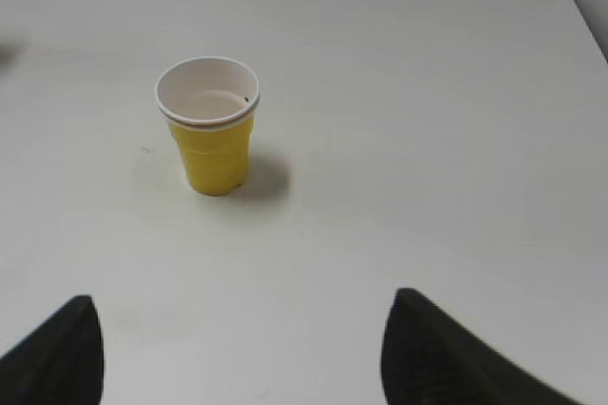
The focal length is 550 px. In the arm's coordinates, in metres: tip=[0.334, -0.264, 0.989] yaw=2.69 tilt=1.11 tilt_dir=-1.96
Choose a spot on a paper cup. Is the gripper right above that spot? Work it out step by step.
Paper cup: pixel (211, 126)
Spot straight below the gripper: below the image
Offset right in the image ≈ -0.032 m
Offset up in the image ≈ 0.212 m
Image right, in the arm's axes = (cos(yaw), sin(yaw)) = (cos(2.69), sin(2.69)) = (-0.900, 0.436)
Image up, in the arm's axes = (-sin(yaw), cos(yaw)) = (-0.436, -0.900)
Move = offset right × image right + offset up × image up = -0.032 × (-0.900, 0.436) + 0.212 × (-0.436, -0.900) = (-0.064, -0.205) m
New position = tip + move = (0.334, -0.264) + (-0.064, -0.205) = (0.270, -0.469) m
Distance to move = √((-0.064)² + (-0.205)²) = 0.215 m
Lined up (within 0.02 m)? 0.215 ≥ 0.02, so no
